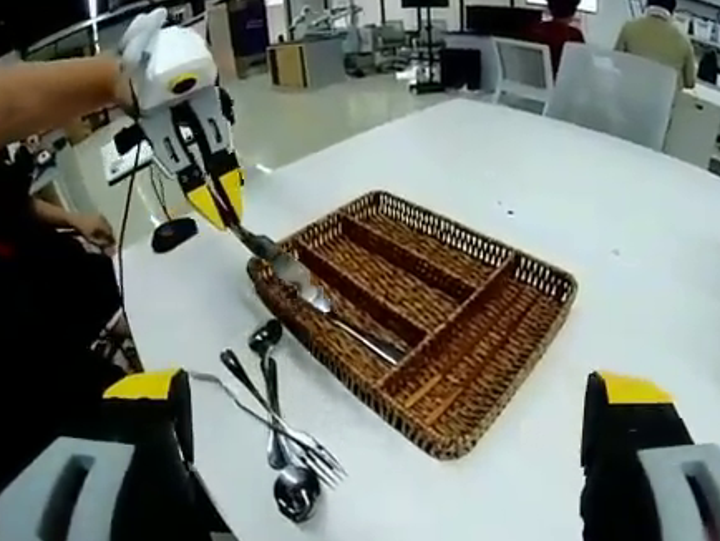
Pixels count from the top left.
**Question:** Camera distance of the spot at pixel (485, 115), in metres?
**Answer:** around 0.983 m

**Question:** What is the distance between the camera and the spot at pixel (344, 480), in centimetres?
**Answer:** around 27.8 cm

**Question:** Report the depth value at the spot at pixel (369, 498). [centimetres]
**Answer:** around 26.1 cm

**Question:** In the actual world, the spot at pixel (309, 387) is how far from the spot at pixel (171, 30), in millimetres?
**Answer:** around 362 mm

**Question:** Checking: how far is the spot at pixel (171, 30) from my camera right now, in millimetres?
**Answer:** around 199 mm

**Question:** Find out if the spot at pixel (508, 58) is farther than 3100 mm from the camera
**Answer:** no

